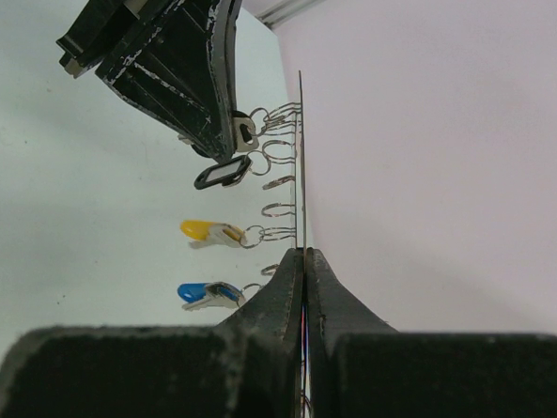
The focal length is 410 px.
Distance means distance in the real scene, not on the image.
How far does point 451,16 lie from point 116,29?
0.693 metres

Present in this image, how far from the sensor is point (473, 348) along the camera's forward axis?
3.2 cm

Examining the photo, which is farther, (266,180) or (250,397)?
(266,180)

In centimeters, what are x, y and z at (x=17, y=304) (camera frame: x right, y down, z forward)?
(-21.7, 8.0, 35.1)

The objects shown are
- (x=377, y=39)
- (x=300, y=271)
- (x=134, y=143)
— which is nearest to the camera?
(x=300, y=271)

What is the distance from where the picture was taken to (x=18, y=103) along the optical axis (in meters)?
0.396

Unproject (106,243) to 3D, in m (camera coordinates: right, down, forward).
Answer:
(-0.178, 0.036, 0.432)

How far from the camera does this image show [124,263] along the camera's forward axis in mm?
444

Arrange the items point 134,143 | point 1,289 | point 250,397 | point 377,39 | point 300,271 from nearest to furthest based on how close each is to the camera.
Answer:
point 250,397
point 300,271
point 1,289
point 134,143
point 377,39

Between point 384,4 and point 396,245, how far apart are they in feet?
1.566

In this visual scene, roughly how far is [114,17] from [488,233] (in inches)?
24.75

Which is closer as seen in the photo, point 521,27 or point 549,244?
point 549,244

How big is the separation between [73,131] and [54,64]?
0.074 m

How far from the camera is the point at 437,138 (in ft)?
2.301

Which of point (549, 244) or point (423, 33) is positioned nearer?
point (549, 244)

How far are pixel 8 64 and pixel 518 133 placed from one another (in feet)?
2.254

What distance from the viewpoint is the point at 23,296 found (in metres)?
0.357

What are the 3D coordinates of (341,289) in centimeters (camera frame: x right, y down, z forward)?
(1.6, 2.0, 9.9)

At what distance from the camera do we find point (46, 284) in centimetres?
37.4

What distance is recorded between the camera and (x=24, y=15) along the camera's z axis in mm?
424

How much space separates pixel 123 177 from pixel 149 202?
0.043m

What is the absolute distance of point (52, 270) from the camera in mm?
381

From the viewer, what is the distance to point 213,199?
59.1 cm
